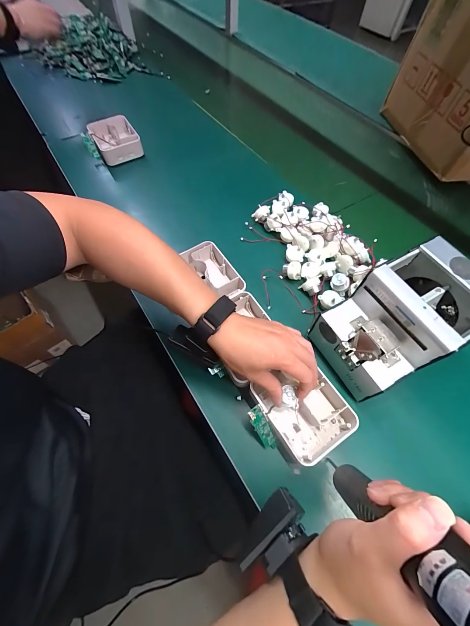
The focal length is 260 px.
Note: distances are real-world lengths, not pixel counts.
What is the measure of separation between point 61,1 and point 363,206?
5.233 feet

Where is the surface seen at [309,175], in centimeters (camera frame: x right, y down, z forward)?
(23.4, -43.4, 83.2)

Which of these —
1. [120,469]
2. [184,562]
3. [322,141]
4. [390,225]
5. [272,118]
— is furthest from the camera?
[272,118]

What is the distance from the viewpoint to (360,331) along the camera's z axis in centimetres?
34.6

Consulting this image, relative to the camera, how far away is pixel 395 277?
325mm

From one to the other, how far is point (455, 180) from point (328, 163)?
315 millimetres

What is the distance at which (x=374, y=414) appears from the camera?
1.274ft

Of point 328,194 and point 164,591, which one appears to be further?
point 328,194

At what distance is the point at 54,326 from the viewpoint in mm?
1006

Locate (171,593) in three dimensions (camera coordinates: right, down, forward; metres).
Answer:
(-0.098, 0.438, 0.415)

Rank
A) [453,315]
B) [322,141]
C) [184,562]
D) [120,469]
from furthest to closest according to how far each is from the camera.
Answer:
1. [322,141]
2. [120,469]
3. [184,562]
4. [453,315]

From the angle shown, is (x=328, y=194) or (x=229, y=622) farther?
(x=328, y=194)

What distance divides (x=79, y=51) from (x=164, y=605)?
1437 millimetres

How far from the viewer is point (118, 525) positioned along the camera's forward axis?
393mm

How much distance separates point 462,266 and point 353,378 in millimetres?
197

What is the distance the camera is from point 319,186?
2.633ft

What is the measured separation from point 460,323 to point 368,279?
0.13 metres

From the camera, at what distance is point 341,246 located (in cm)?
49.0

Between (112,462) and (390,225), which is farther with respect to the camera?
(390,225)

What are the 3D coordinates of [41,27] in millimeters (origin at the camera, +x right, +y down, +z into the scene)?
(-502, -742, 688)

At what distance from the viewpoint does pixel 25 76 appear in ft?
2.97

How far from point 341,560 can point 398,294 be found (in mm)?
266

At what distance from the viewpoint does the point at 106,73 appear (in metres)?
0.86
